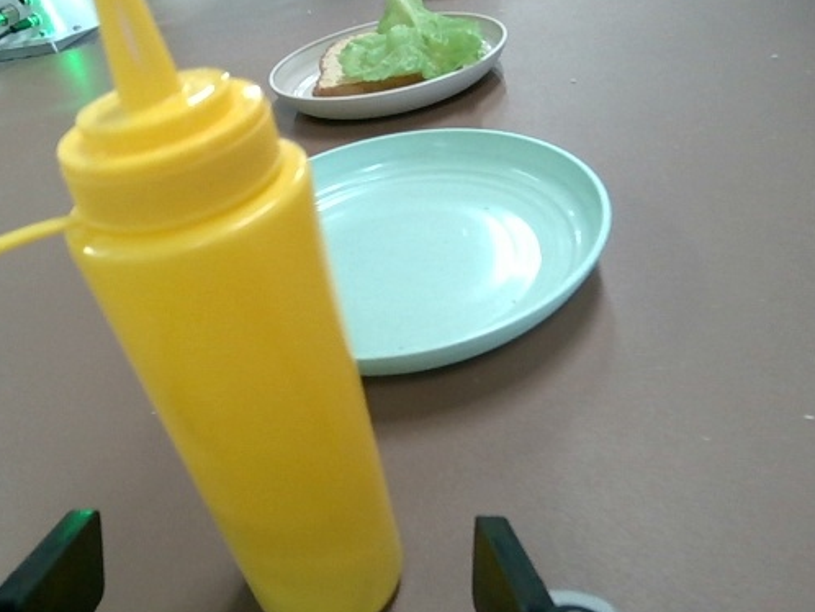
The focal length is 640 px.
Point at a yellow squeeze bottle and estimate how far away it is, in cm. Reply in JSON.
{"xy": [195, 239], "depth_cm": 9.7}
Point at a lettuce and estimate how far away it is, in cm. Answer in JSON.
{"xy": [414, 41], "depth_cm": 48.3}
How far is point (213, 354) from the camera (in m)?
0.108
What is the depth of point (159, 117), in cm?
9.7
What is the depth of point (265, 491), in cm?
13.3
